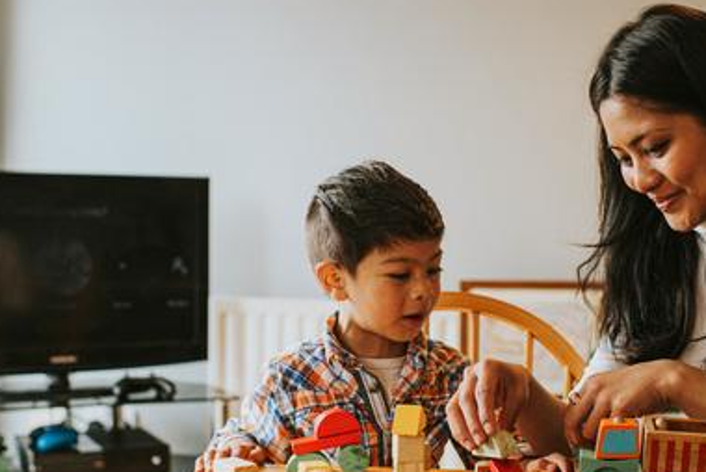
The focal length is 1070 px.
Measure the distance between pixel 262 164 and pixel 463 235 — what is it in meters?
0.62

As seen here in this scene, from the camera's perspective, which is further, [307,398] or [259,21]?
[259,21]

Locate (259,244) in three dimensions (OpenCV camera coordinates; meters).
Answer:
(-0.27, 0.02, 3.12)

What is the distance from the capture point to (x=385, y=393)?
1621 millimetres

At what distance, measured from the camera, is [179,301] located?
2.75 metres

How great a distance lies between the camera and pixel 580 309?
112 inches

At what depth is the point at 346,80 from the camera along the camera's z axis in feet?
10.1

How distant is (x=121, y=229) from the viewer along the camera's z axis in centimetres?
269

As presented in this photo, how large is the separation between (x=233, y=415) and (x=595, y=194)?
1.20 metres

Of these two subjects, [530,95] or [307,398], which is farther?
[530,95]

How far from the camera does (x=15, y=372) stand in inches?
102

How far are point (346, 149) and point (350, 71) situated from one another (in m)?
0.23

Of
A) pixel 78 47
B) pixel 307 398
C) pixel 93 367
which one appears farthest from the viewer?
pixel 78 47

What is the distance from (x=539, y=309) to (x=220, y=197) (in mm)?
974

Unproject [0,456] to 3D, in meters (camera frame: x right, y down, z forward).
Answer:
(-0.84, 0.53, 2.57)

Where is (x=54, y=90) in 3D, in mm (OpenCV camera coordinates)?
(-877, -429, 3163)

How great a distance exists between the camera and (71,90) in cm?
316

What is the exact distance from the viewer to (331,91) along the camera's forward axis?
10.1 ft

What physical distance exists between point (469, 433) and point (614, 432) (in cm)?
18

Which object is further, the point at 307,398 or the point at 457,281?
the point at 457,281

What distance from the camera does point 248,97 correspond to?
3.11 metres

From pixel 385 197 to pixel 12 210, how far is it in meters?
1.27

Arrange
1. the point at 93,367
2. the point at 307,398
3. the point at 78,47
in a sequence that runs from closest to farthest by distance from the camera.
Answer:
the point at 307,398, the point at 93,367, the point at 78,47
